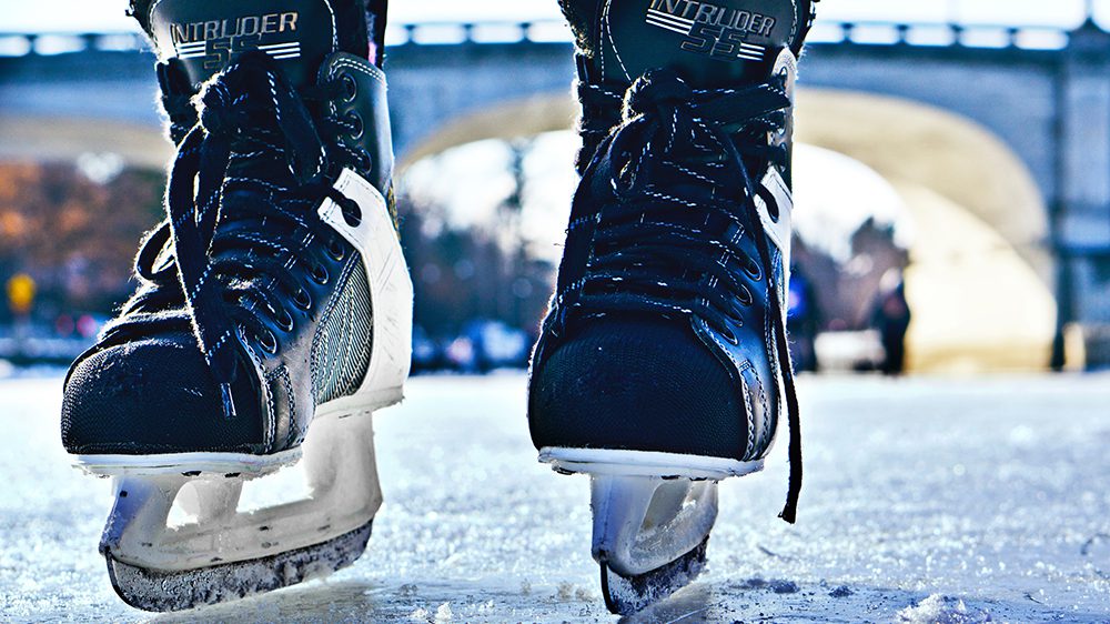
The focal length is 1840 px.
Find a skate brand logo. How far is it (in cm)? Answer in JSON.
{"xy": [235, 38], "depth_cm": 92.9}
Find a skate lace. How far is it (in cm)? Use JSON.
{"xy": [685, 213], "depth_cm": 87.8}
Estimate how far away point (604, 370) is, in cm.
81.5
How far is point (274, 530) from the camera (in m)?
0.916
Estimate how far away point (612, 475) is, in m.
0.802
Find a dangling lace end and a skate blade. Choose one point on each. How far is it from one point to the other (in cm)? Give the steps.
Dangling lace end: pixel (794, 454), depth ≈ 85.9 cm
Skate blade: pixel (240, 527), depth ≈ 89.5 cm
Difference across the image ≈ 26.7 cm
Depth difference = 89.5 − 85.9 = 3.6 cm
Straight-line distance = √(difference across the image² + depth difference²) = √(26.7² + 3.6²) = 26.9 cm
